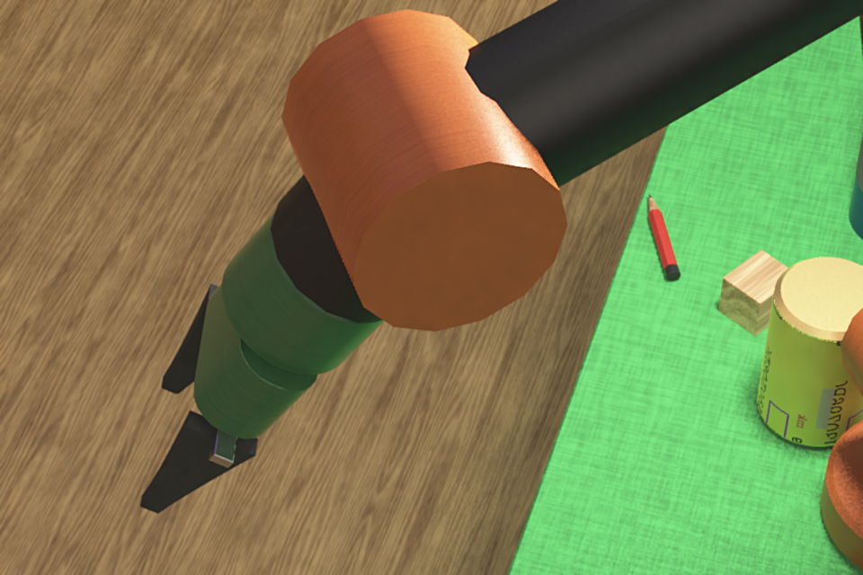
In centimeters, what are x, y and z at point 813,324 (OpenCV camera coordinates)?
(23.9, 2.3, 146.8)

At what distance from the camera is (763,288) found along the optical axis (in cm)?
159.7

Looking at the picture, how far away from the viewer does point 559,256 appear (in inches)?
105.82

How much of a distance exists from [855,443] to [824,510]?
0.158 ft

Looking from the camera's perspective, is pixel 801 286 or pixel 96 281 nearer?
pixel 801 286

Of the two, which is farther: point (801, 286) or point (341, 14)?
point (341, 14)

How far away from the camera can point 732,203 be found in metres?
1.705

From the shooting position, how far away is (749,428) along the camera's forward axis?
155.3 centimetres

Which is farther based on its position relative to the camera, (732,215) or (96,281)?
(96,281)

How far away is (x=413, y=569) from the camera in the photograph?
7.780 ft

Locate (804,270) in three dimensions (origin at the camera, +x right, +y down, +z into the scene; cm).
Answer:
(23.9, -1.1, 150.1)

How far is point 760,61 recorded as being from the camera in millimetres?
1067

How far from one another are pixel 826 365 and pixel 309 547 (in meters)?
1.007

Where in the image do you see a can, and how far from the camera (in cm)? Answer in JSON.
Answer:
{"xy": [811, 353], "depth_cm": 147.7}

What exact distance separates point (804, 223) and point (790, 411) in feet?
0.704

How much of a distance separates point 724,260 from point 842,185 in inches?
4.84

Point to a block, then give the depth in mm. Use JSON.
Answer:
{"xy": [751, 292], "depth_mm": 1594}

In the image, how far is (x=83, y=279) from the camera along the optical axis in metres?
2.657

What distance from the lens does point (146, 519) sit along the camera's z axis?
7.920 ft
